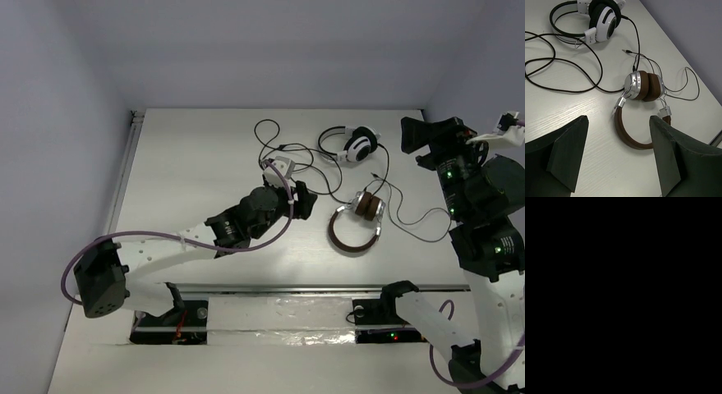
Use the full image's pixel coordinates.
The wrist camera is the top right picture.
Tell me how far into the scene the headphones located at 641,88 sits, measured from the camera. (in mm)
399mm
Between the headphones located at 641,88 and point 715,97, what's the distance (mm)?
375mm
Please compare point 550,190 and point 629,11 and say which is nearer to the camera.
point 550,190
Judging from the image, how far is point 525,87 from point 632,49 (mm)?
341mm
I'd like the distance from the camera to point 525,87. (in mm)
354mm
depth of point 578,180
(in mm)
314mm
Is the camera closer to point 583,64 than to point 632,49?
yes
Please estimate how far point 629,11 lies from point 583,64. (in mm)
341mm
